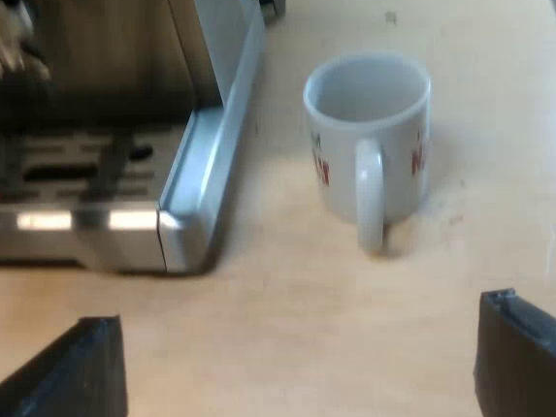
Using depth, how far is the point at (27,200) from the point at (493,122) in mm? A rough figure will do. Don't use digits.
three hundred fifty-nine millimetres

does the point at (310,184) sit closer to the lens than the point at (550,43) does
Reply YES or NO.
YES

distance from camera to the point at (48,145) in mm? A rough figure will do. Don't use digits.
four hundred sixty-one millimetres

Is the point at (493,122) nearer to the point the photo was taken from than the point at (210,211)? Reply YES or NO.
NO

Camera-to-point at (27,200) range in mm? A rough figure will do. Don't use digits.
four hundred sixteen millimetres

Tell me the distance from the viewpoint to the point at (307,297). Answer in mm. A rough figure will do. Don't use digits.
three hundred ninety millimetres

